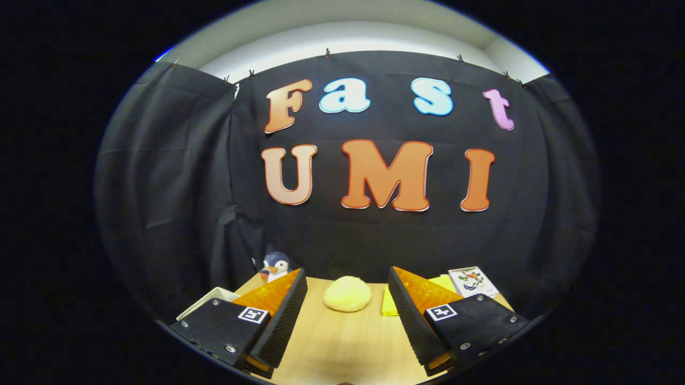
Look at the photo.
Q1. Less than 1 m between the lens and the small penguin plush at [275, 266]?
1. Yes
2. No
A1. 1

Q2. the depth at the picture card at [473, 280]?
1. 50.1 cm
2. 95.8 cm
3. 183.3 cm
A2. 1

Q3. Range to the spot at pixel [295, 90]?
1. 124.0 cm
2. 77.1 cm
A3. 2

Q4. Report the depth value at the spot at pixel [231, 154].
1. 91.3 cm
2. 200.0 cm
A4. 1

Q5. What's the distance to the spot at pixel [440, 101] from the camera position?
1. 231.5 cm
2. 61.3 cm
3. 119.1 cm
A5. 2

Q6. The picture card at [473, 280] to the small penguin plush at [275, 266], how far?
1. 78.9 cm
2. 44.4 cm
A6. 1

